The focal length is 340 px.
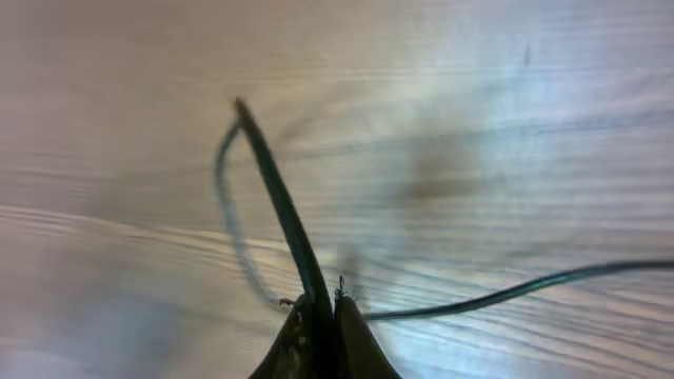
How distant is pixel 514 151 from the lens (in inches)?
8.08

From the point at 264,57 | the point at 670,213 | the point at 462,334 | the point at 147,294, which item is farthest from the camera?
the point at 147,294

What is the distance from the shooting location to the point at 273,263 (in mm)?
270

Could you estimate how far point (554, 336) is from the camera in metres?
0.21

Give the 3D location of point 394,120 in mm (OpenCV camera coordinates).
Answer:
(40, -45, 227)

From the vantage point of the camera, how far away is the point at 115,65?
0.30 m

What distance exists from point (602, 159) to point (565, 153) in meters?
0.02

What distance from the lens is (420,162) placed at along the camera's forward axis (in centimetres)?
22.4

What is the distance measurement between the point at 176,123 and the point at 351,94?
154 millimetres

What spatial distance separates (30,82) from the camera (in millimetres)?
342

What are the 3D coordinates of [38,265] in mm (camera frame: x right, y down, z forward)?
(-321, 85, 368)

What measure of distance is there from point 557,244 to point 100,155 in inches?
14.91

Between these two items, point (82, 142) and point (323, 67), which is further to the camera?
point (82, 142)

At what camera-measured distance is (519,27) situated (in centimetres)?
19.7

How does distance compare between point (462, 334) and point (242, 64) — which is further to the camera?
point (242, 64)

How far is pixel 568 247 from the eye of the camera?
201 millimetres

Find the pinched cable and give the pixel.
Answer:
(276,190)

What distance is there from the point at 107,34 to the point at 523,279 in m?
0.39
